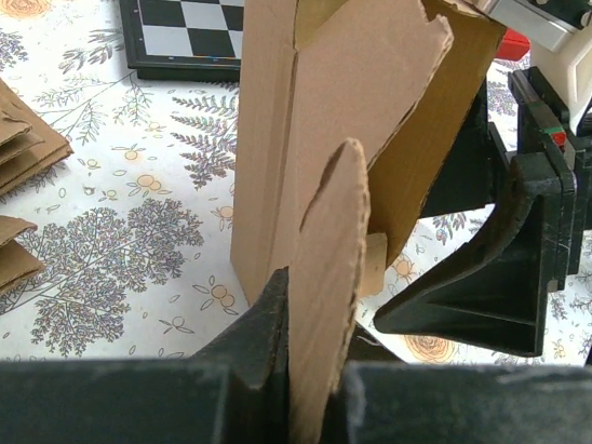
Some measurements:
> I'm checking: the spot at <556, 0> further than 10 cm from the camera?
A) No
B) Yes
B) Yes
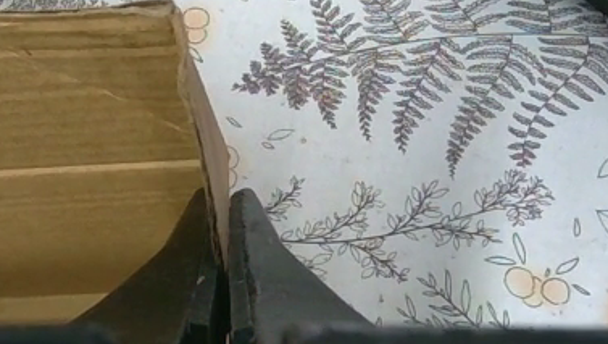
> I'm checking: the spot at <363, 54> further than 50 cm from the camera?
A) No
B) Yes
A) No
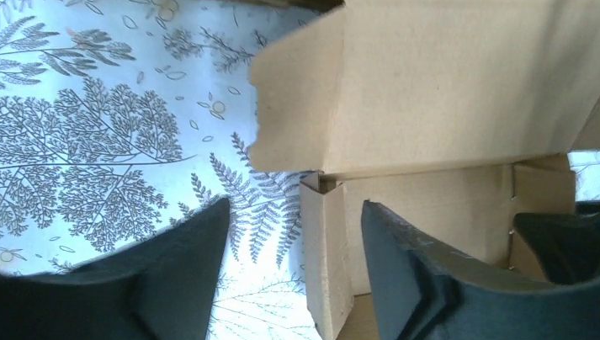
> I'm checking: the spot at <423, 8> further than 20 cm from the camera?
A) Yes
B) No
B) No
